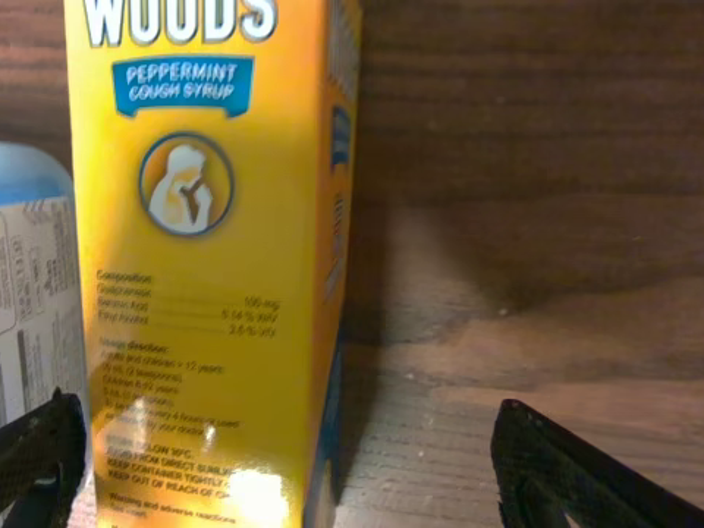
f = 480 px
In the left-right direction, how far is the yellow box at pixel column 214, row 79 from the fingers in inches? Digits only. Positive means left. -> +0.4
